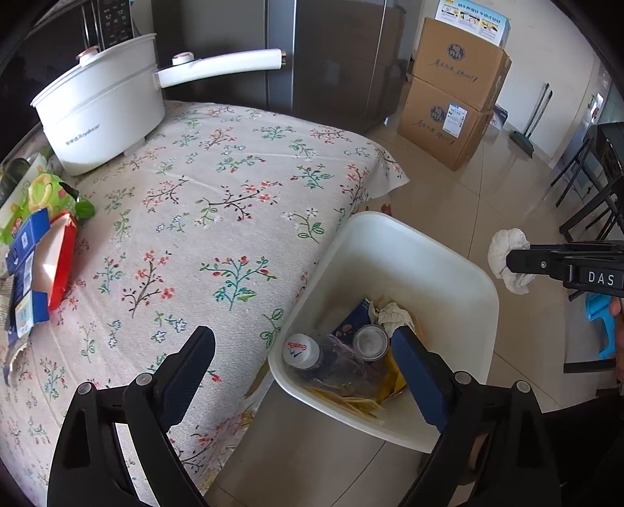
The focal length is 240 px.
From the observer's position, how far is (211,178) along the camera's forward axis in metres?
0.23

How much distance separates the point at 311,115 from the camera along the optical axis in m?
0.49

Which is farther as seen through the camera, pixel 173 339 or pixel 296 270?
pixel 296 270

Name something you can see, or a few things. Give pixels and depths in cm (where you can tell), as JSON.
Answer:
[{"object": "floral cloth", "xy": [218, 211], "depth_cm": 20.4}, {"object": "blue-and-red carton", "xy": [39, 269]}, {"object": "green wrapper", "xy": [47, 191]}, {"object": "white bin", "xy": [449, 273], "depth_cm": 27.6}, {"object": "crumpled white tissue", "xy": [499, 250], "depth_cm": 15.3}, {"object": "clear plastic bottle", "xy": [324, 363]}]

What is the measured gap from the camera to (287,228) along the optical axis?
19.6 centimetres

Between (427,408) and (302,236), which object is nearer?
(427,408)

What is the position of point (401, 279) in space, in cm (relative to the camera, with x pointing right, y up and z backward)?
(14.2, -2.4, -33.4)

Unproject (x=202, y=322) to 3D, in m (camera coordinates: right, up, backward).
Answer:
(-0.070, -0.041, -0.151)

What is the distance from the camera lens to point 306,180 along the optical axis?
0.755 feet

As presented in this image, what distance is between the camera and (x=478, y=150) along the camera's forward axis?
1.06m

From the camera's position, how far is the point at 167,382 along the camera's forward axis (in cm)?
6.4

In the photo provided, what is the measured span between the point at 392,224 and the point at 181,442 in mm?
299

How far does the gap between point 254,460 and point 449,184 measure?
1.05 metres

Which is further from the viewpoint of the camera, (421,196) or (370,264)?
(421,196)

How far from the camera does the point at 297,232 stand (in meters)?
0.20

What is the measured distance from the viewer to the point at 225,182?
22.6cm

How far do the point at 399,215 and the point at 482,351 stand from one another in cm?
51.5

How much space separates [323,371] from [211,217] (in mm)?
175
